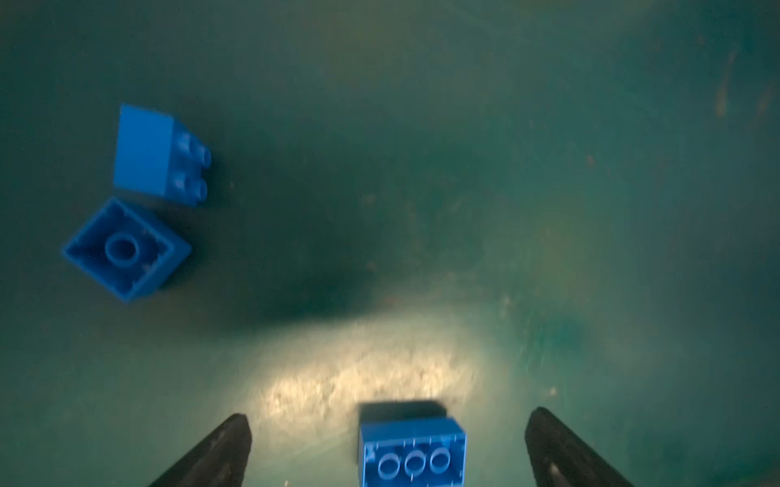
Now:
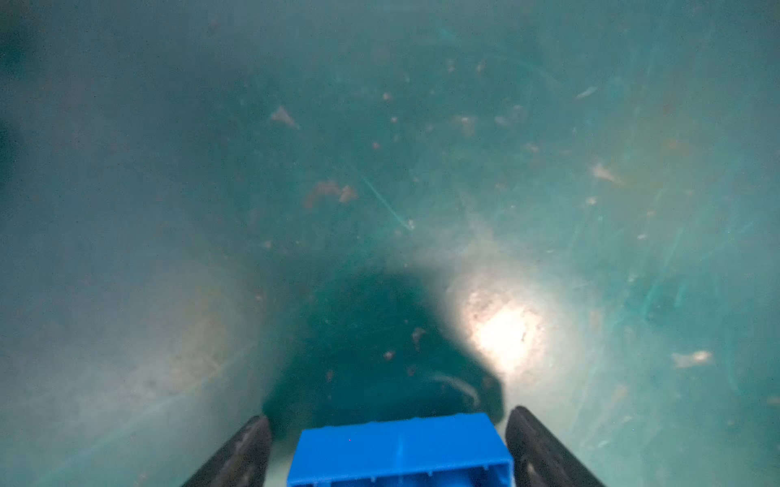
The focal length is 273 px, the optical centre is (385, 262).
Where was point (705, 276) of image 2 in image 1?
[556, 344]
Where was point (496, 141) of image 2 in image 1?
[465, 276]
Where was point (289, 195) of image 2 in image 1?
[369, 294]
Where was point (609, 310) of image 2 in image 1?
[514, 358]
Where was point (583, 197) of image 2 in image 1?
[502, 303]
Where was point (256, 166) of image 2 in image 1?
[356, 279]
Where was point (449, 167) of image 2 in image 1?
[444, 286]
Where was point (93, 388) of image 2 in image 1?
[243, 393]
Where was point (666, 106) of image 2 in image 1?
[535, 266]
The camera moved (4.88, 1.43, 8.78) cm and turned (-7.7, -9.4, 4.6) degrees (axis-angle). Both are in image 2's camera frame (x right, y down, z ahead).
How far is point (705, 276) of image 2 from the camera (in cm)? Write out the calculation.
Same point in image 1: (556, 344)
Lens distortion: small
Corrected for the turn = (556, 344) rotated by (7.7, 9.4, -4.6) degrees = (625, 296)
Parallax in x = 625 - 705 = -80 px
Pixels from centre = 625 - 385 = 240 px
Depth = (focal length * move right - pixels from centre * move ahead) / parallax = (273 * 4.88 - 240 * 8.78) / (-80) = (1332.24 - 2107.2) / (-80) = -774.96 / (-80) = 9.7 cm
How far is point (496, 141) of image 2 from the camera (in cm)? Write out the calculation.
Same point in image 1: (465, 276)
Lens distortion: small
Corrected for the turn = (465, 276) rotated by (7.7, 9.4, -4.6) degrees = (516, 230)
Parallax in y = 230 - 141 = 89 px
Pixels from centre = 230 - 262 = -32 px
Depth = (focal length * move down - pixels from centre * move ahead) / parallax = (273 * 1.43 - (-32) * 8.78) / 89 = (390.39 - (-280.96)) / 89 = 671.35 / 89 = 7.5 cm
